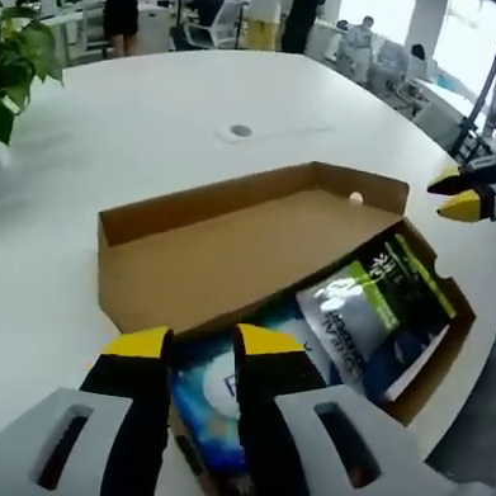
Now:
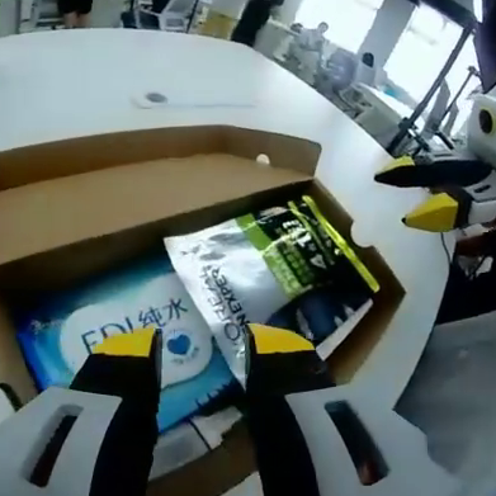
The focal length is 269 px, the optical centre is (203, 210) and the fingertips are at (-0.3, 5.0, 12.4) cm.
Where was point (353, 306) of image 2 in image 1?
[434, 332]
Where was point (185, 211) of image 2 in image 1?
[314, 269]
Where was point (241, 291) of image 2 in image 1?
[355, 331]
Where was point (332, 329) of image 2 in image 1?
[418, 354]
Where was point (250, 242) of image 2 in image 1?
[359, 286]
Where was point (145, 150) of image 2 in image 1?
[247, 196]
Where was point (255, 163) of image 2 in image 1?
[349, 200]
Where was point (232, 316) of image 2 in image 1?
[348, 353]
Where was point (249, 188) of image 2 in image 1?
[355, 238]
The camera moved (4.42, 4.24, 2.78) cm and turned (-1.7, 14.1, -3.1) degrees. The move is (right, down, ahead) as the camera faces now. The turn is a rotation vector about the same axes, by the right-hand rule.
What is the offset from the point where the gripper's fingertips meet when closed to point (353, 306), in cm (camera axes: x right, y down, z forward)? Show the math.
Match in image 1: (434, 332)
Lens distortion: too large to triangulate
Estimated depth ≈ 18.8 cm
Right of the camera ≈ 12.5 cm
Down from the camera ≈ 8.0 cm
From the fingertips = (right, down, depth) − fingertips = (12.5, 8.0, 18.8) − (-0.3, 5.0, 12.4) = (12.8, 3.0, 6.4) cm
Is that point where the fingertips would close? no
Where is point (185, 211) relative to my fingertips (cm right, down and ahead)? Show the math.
Match in image 1: (314, 269)
Lens distortion: too large to triangulate
Estimated depth ≈ 17.7 cm
Right of the camera = (x − centre x) × depth ÷ focal length = (185 − 203) × 17.7 ÷ 269 = -1.2 cm
Down from the camera = (y − centre y) × depth ÷ focal length = (211 − 210) × 17.7 ÷ 269 = 0.1 cm
From the fingertips = (right, down, depth) − fingertips = (-1.2, 0.1, 17.7) − (-0.3, 5.0, 12.4) = (-0.9, -4.9, 5.3) cm
Is that point where the fingertips would close? no
